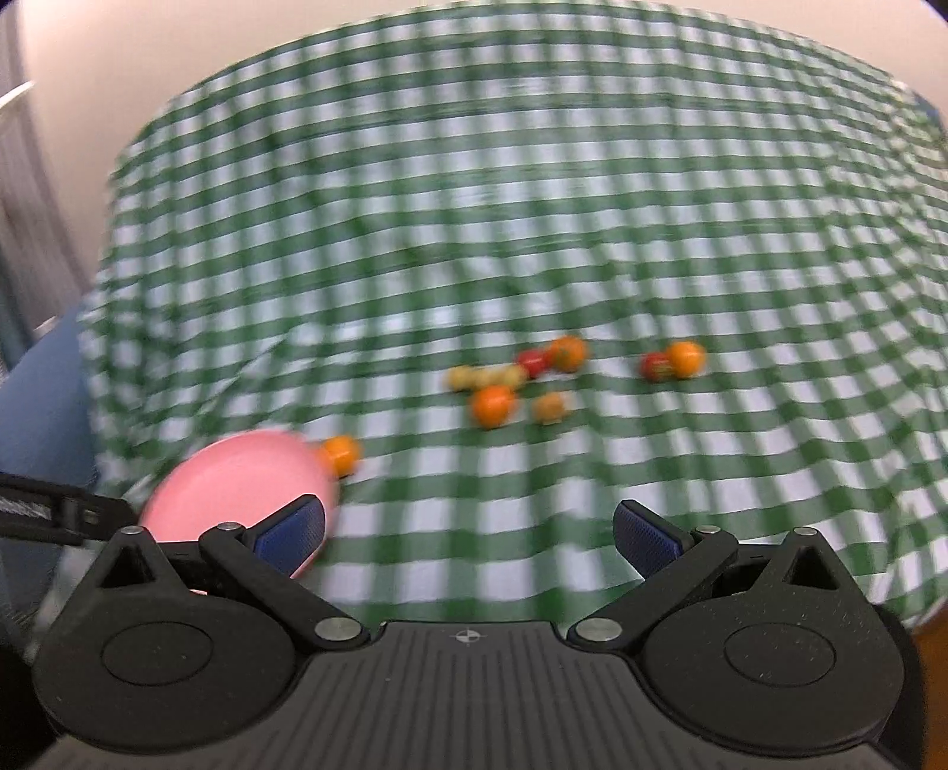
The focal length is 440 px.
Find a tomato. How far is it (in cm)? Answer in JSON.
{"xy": [492, 404], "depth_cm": 39.5}
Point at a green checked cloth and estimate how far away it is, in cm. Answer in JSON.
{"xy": [373, 207], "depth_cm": 55.1}
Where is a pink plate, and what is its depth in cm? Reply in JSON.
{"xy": [244, 477], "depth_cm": 38.3}
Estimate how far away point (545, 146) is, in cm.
55.4
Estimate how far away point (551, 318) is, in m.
0.519
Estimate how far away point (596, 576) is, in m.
0.276
